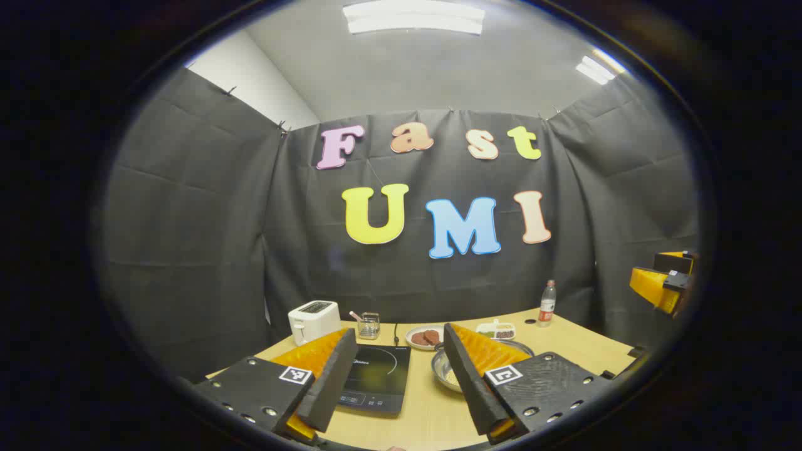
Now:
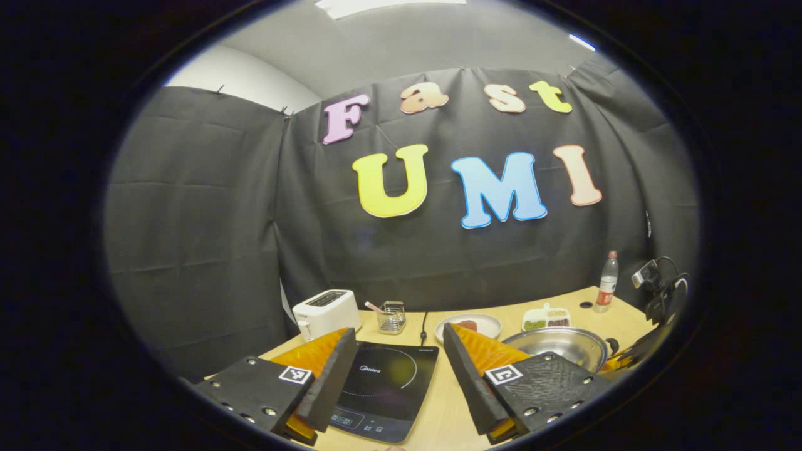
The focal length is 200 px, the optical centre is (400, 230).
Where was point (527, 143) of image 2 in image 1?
[493, 188]
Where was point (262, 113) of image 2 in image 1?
[263, 124]
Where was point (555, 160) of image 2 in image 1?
[514, 204]
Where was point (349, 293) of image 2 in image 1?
[334, 304]
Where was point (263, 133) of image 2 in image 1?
[260, 145]
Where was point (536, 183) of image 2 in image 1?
[493, 224]
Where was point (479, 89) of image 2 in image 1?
[461, 133]
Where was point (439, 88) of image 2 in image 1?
[427, 130]
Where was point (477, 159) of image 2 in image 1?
[447, 201]
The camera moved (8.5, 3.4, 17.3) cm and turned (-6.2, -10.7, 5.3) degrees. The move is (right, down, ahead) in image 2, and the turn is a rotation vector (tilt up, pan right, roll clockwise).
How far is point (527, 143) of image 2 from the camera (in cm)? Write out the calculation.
Same point in image 1: (493, 188)
Lens distortion: too large to triangulate
Estimated depth ≈ 71.1 cm
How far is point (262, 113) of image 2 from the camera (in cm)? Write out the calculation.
Same point in image 1: (263, 124)
Lens distortion: too large to triangulate
Estimated depth ≈ 94.3 cm
